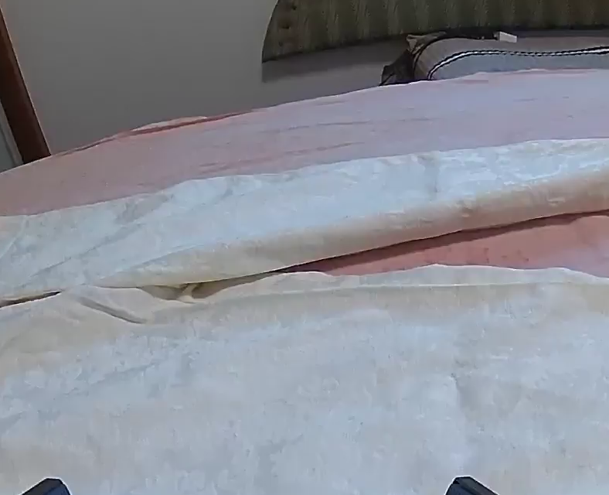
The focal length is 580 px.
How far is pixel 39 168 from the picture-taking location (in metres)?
0.751

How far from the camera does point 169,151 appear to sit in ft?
2.176

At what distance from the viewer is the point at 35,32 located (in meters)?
1.470

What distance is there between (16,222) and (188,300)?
30.0 cm

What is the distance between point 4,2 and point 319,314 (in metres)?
1.629

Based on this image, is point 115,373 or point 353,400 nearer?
point 353,400

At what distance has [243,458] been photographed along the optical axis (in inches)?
8.22

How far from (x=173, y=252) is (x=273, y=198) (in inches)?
3.75

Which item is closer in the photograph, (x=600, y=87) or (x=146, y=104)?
(x=600, y=87)

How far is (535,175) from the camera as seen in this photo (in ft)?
1.153

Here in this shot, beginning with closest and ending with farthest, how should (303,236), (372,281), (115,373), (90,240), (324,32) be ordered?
1. (115,373)
2. (372,281)
3. (303,236)
4. (90,240)
5. (324,32)

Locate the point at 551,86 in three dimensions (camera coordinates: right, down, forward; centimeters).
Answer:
(30.4, -21.0, 65.6)

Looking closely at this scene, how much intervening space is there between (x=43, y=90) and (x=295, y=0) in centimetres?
77.0

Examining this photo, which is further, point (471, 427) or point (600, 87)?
point (600, 87)

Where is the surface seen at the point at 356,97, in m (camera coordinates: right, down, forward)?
(0.069, -0.198, 0.739)

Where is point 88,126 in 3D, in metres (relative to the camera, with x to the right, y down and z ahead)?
(-0.622, -0.374, 1.600)

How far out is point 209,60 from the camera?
4.921 feet

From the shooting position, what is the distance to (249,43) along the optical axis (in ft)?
4.829

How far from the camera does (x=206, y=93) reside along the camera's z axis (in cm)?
154.1

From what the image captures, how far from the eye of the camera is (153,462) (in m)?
0.213

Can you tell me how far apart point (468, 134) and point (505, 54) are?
0.664 metres

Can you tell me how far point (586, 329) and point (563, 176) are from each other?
0.458 feet

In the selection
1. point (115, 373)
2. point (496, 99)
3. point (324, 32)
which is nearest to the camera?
point (115, 373)
